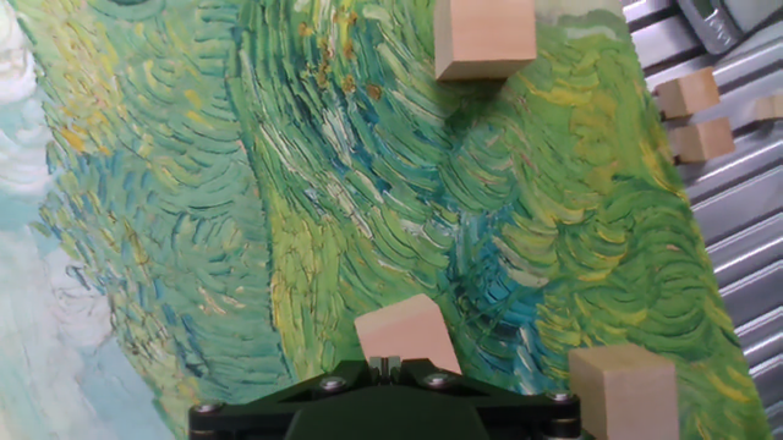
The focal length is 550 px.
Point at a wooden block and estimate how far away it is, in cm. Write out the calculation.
Pixel: (624, 378)
Endpoints: (573, 392), (675, 392)
Span in pixels = 675 - 573 = 102 px
Real span ~ 7.5 cm
Distance from the camera = focal length * real span / span in pixels = 550 * 7.5 / 102 = 40.4 cm
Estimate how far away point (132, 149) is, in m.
0.409
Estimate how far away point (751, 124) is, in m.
0.477
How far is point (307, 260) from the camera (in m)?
0.429
